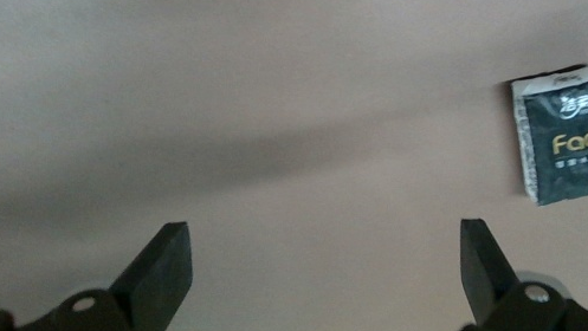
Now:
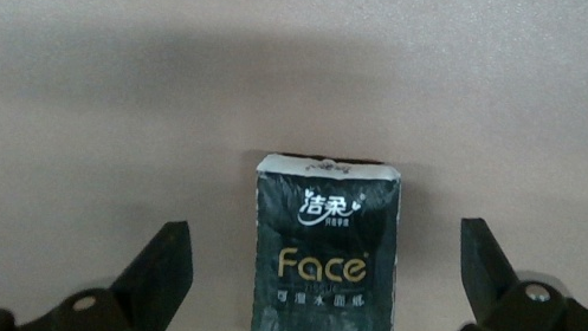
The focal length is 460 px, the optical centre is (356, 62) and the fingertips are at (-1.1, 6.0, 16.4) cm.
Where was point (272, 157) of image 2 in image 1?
[524, 84]
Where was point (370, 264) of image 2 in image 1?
out of view
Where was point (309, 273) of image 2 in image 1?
[575, 146]
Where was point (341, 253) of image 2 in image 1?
out of view
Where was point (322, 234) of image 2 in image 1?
[579, 121]
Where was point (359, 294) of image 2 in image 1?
out of view
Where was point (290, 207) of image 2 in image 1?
[553, 111]
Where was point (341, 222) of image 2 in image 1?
out of view
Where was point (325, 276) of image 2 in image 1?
[586, 144]
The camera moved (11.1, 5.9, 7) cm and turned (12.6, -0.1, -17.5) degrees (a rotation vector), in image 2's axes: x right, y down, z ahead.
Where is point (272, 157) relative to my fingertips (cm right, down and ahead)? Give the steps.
Same point in image 1: (524, 84)
Lens distortion: small
Corrected for the turn = (524, 84) rotated by (-12.6, 0.1, 17.5) degrees = (502, 240)
Disparity in x = 502 - 272 = 230 px
Pixels from centre = 502 - 356 = 146 px
Depth = (focal length × move right - pixels from centre × move ahead) / disparity = (460 × 11.1 - 146 × 7) / 230 = (5106 - 1022) / 230 = 4084 / 230 = 17.8 cm
Right of the camera = (x - centre x) × depth / focal length = (272 - 356) × 17.8 / 460 = -3.3 cm
Down from the camera = (y - centre y) × depth / focal length = (157 - 62) × 17.8 / 460 = 3.7 cm
From the fingertips = (right, down, depth) - fingertips = (-3.3, 3.7, 17.8) - (-1.1, 6.0, 16.4) = (-2.2, -2.3, 1.4) cm
Between the fingers? no
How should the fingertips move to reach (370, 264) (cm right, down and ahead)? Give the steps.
Same point in image 1: out of view, so can't triangulate
Estimated depth ≈ 16.4 cm
Right of the camera = (x - centre x) × depth / focal length = (370 - 356) × 16.4 / 460 = 0.5 cm
Down from the camera = (y - centre y) × depth / focal length = (264 - 62) × 16.4 / 460 = 7.2 cm
From the fingertips = (right, down, depth) - fingertips = (0.5, 7.2, 16.4) - (-1.1, 6.0, 16.4) = (1.6, 1.2, 0.0) cm
Between the fingers? maybe
